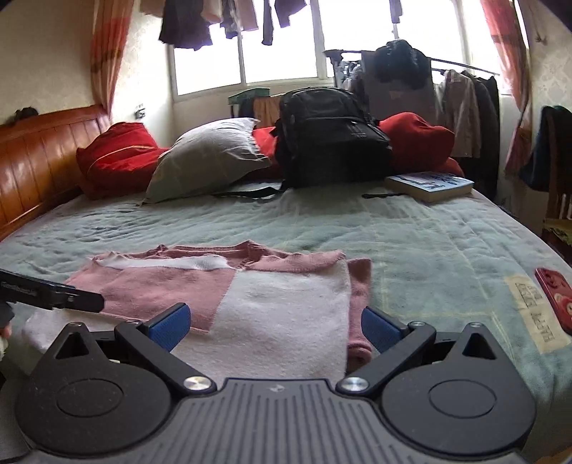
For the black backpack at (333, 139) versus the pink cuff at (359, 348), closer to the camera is the pink cuff.
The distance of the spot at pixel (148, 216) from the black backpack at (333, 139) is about 0.554 metres.
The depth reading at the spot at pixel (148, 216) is 0.695 metres.
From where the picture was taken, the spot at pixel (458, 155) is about 1.507 metres away.
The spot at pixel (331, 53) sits 1.527 metres from the camera.
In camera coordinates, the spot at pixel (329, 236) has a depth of 0.463 metres.
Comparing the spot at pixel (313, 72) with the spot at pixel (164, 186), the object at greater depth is the spot at pixel (313, 72).
